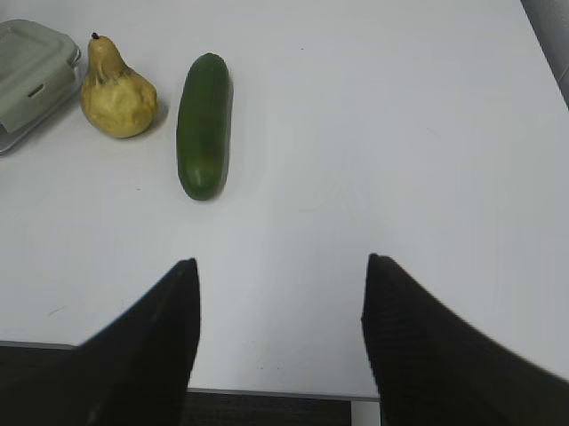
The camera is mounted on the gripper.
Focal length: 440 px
Prompt: In terms of the image's left and right, which way does the pear go to reach the cucumber?
Response: right

Prompt: The cucumber doesn't move. Which way, right or left, does the lunch box @ 31,75 need to travel in the image to reach it?
Response: right

Prompt: Moving 48 cm along the pointing direction, do the gripper's fingertips overshoot the pear?
Response: yes

